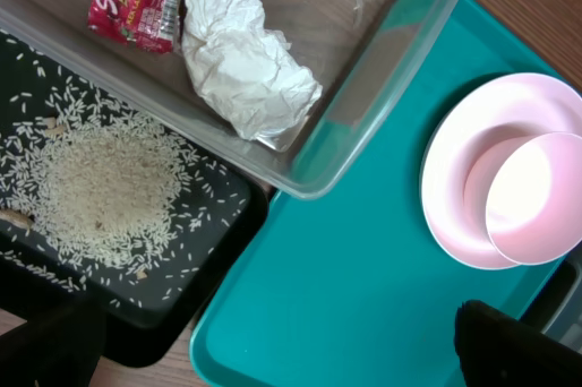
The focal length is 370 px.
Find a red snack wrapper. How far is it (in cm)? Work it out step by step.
Pixel: (134, 9)
Opposite edges: (88, 16), (177, 16)
Span in pixels = 177 - 88 = 89 px
Real span ≈ 5.9 cm
Distance = focal length × real span / span in pixels = 370 × 5.9 / 89 = 24.5 cm
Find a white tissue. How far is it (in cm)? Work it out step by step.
Pixel: (251, 82)
Opposite edges: (194, 85), (270, 30)
Span in pixels = √((270 - 194)² + (85 - 30)²) = 94 px
Real span ≈ 6.6 cm
Distance = focal length × real span / span in pixels = 370 × 6.6 / 94 = 26.0 cm
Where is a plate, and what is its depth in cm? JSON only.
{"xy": [523, 104], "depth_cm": 33.8}
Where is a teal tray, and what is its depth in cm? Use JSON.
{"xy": [344, 290], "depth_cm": 36.2}
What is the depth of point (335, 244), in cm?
34.8
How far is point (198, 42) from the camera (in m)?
0.25
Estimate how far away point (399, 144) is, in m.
0.34
